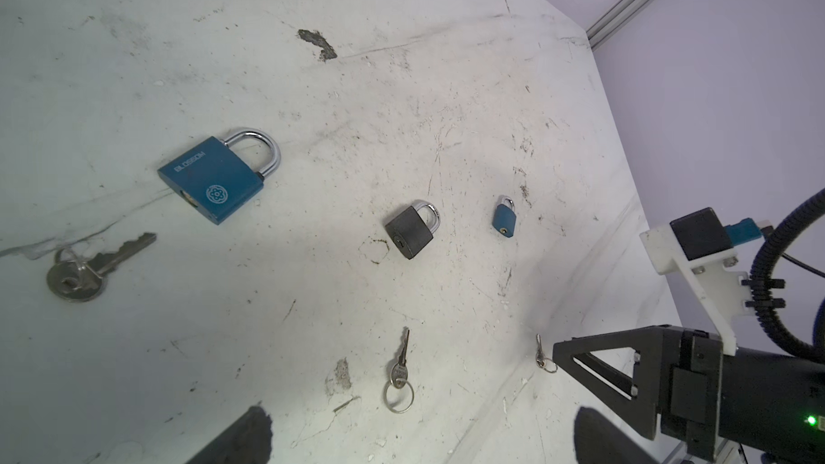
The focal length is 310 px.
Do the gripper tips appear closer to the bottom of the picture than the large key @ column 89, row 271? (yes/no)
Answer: Yes.
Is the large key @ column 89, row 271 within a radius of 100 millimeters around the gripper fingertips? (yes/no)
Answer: No.
